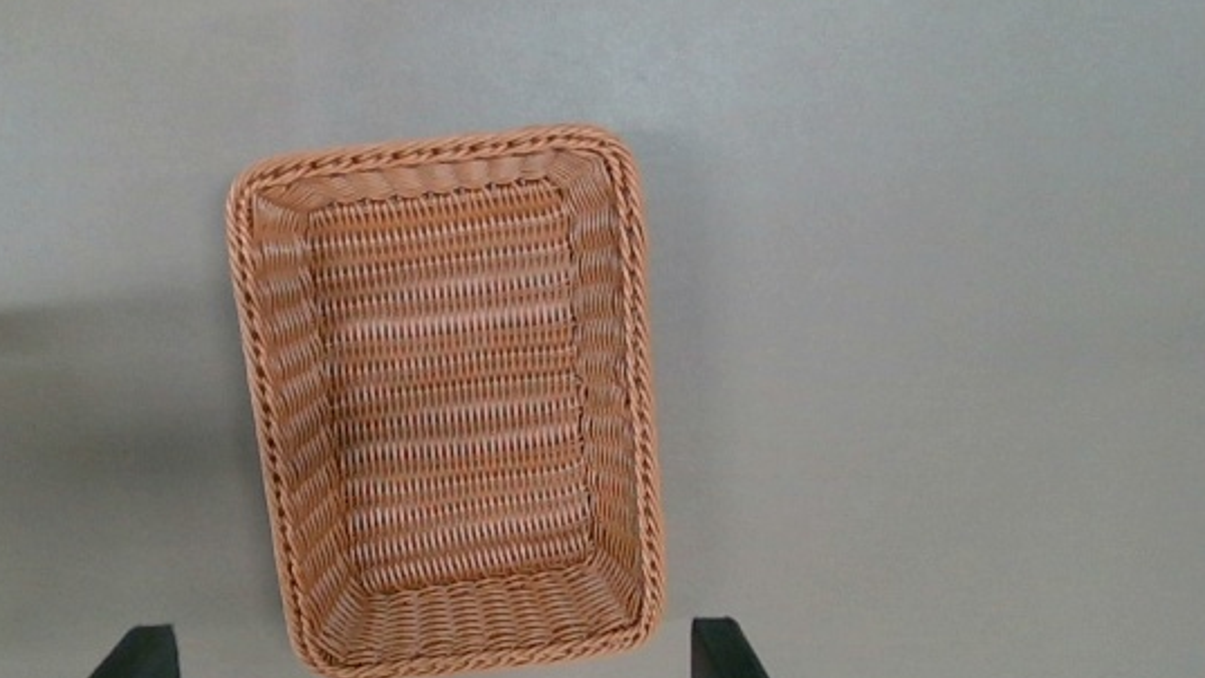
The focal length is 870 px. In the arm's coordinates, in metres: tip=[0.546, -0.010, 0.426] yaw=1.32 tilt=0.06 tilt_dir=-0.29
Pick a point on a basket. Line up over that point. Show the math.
Basket: at (440, 292)
Where the gripper would land: (473, 301)
Offset right in the image ≈ -0.022 m
Offset up in the image ≈ 0.006 m
Image right, in the arm's axes = (cos(yaw), sin(yaw)) = (cos(1.32), sin(1.32)) = (0.248, 0.969)
Image up, in the arm's axes = (-sin(yaw), cos(yaw)) = (-0.969, 0.248)
Move = offset right × image right + offset up × image up = -0.022 × (0.248, 0.969) + 0.006 × (-0.969, 0.248) = (-0.011, -0.020) m
Target = tip + move = (0.546, -0.010) + (-0.011, -0.020) = (0.535, -0.030) m
Length of the move = √((-0.011)² + (-0.020)²) = 0.023 m
Lined up to begin with (within 0.02 m)? 0.023 ≥ 0.02, so no
